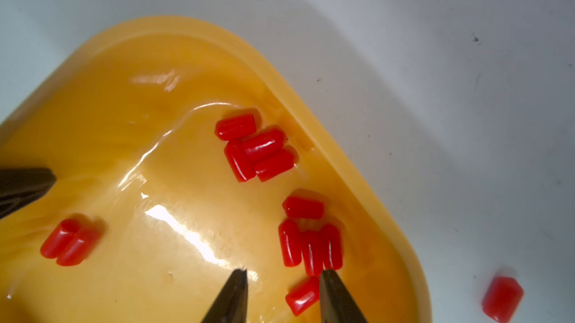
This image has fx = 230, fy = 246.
Along its longest axis, the lone sleeve at (x=503, y=300) measures 2.6 cm.
